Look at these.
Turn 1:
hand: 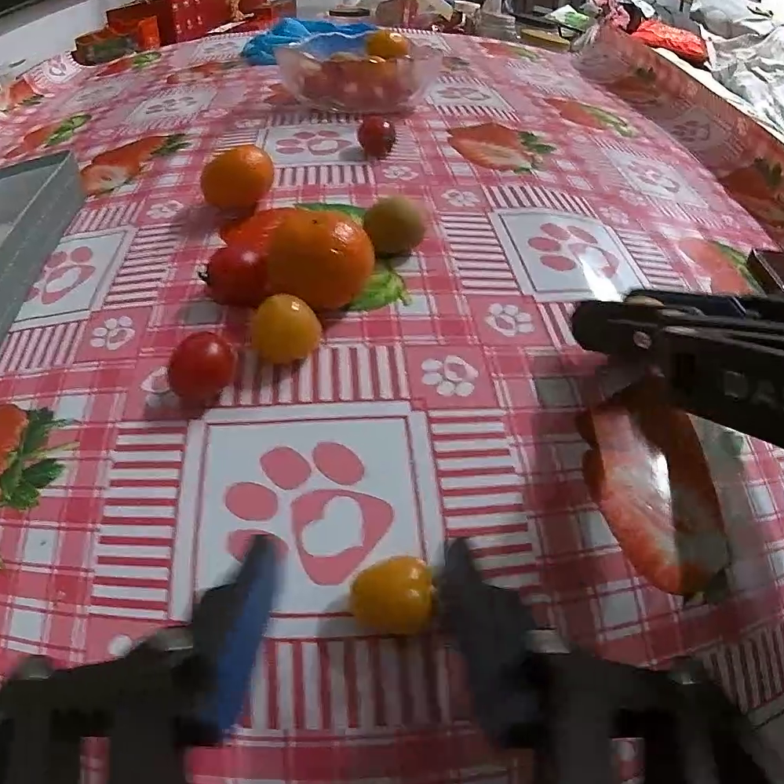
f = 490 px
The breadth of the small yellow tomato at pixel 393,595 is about 2 centimetres.
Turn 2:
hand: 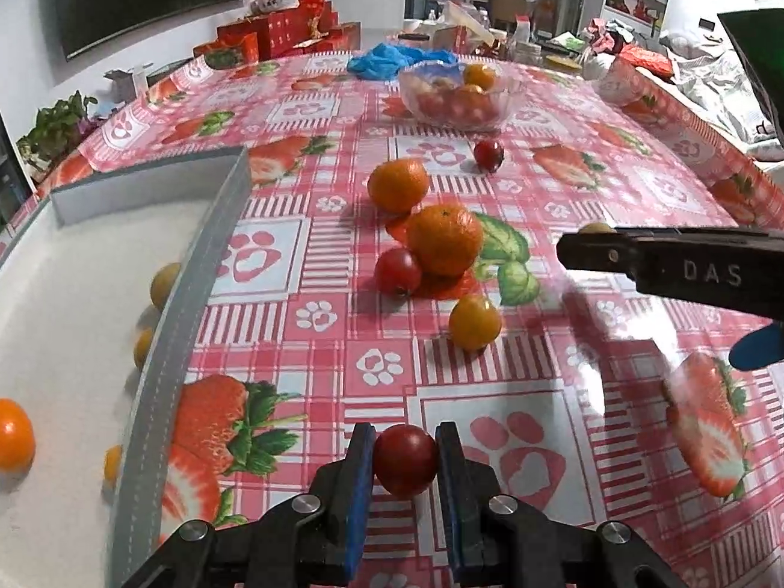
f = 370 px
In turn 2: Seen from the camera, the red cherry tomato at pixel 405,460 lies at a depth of 11 centimetres.
